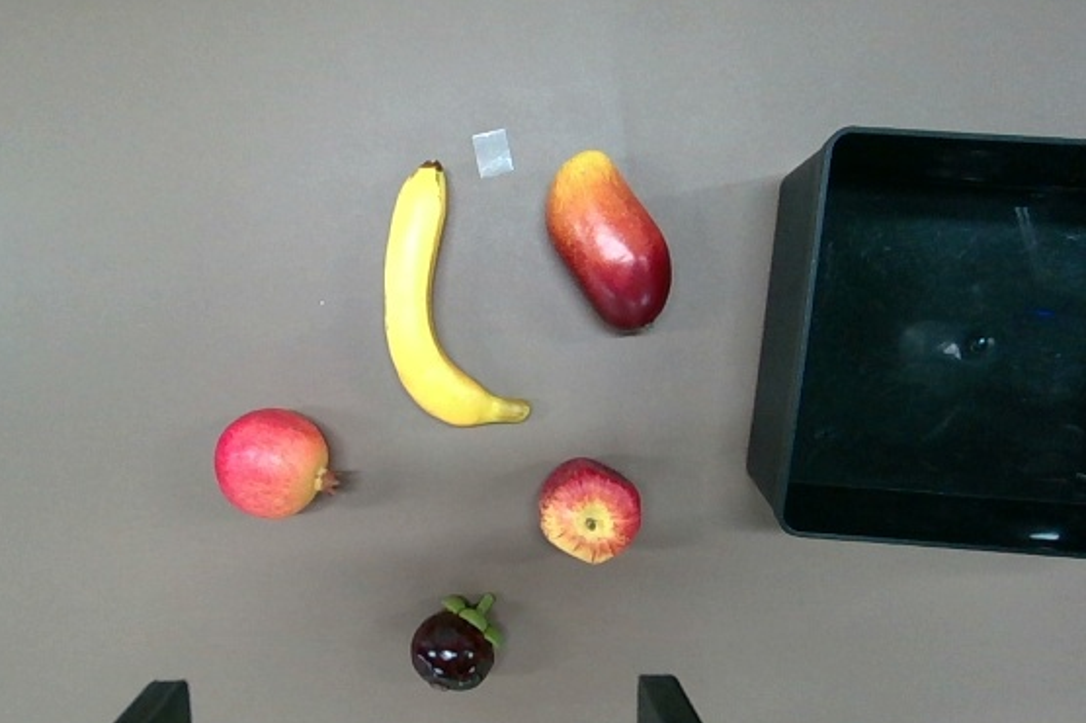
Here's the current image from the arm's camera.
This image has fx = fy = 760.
Operator: Which way do you tap the dark purple mangosteen, right or left in this view, to close the gap between it and the round red-orange fruit near 274,464?
Robot: left
Operator: If you crop this photo from the top edge downward, is the yellow banana the last of the two to be cut away, compared with the dark purple mangosteen?
Robot: no
Operator: Viewing this image upside down (turned, not mirrored), which side of the round red-orange fruit near 274,464 is the red-and-yellow mango on, right or left?
Robot: left
Operator: To correct an aim that landed on the red-and-yellow mango when the yellow banana was the target, which way in the image should it move, left or right?
Robot: left
Operator: Plotting raw top-origin pixel (x, y) centers on a standard y-up chart, which point sits nearer the chart's bottom, the dark purple mangosteen or the yellow banana?
Robot: the yellow banana
